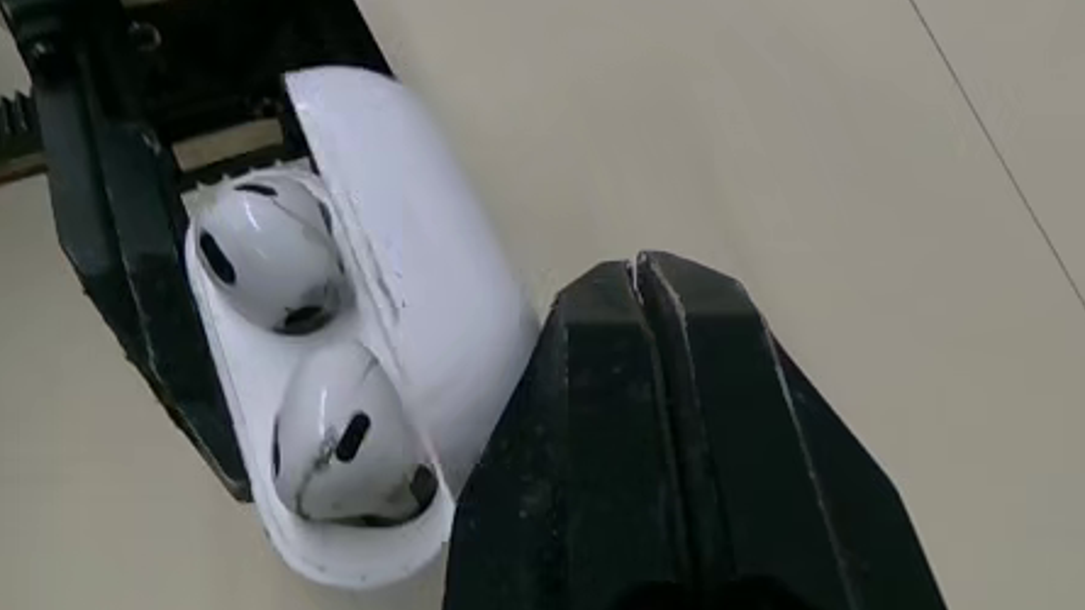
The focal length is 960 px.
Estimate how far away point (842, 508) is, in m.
0.07
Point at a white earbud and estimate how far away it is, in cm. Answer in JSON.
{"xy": [349, 459], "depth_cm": 8.3}
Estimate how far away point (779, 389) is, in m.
0.07
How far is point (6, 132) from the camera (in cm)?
12.9
